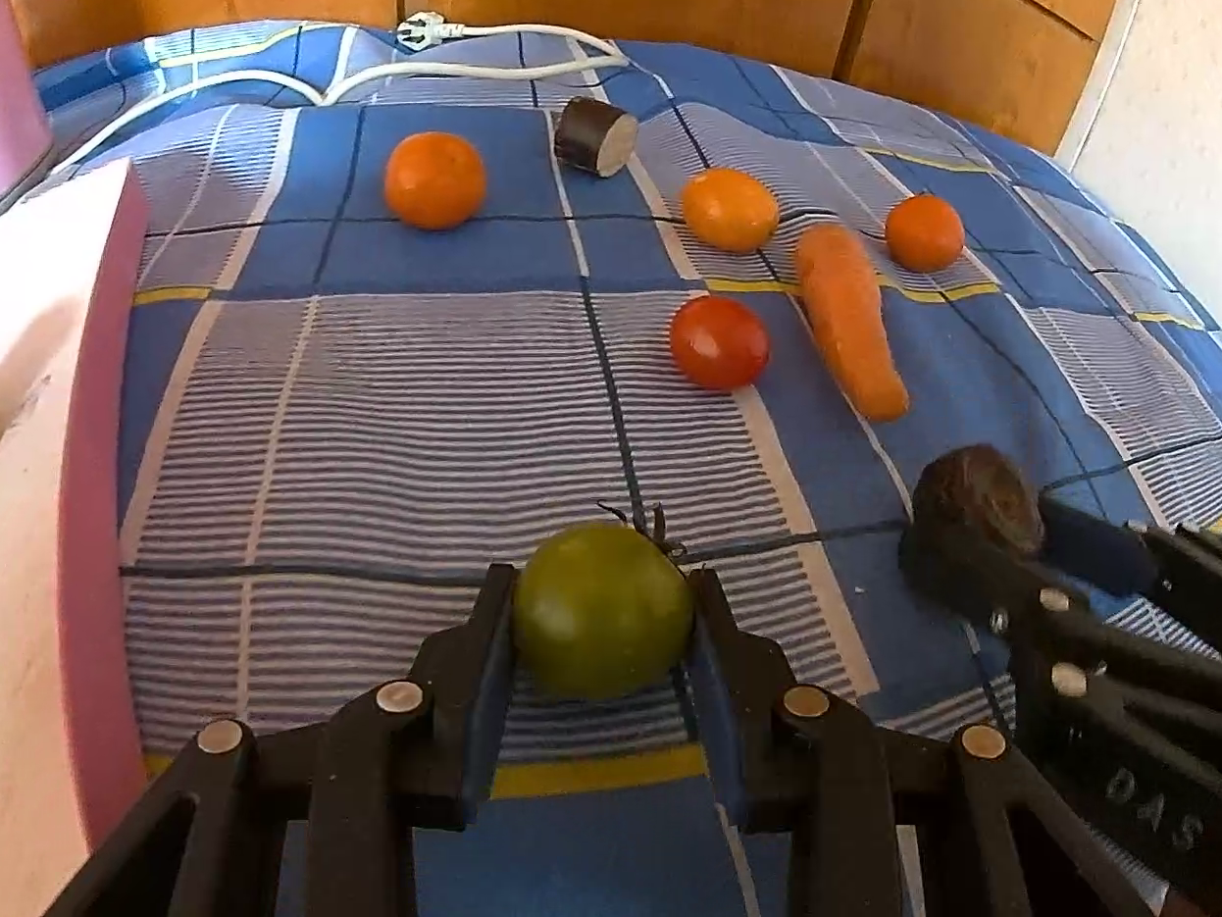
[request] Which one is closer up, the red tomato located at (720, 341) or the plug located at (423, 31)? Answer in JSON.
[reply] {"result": "red tomato"}
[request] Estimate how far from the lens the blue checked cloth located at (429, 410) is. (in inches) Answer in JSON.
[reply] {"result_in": 6.3}
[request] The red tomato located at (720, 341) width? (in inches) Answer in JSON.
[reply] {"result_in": 1.2}
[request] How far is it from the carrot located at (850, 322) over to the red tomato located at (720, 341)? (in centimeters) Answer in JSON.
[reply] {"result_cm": 5.2}
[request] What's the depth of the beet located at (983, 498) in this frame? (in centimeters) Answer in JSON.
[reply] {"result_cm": 12.7}
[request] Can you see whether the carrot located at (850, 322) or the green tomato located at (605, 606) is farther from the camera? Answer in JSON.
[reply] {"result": "carrot"}
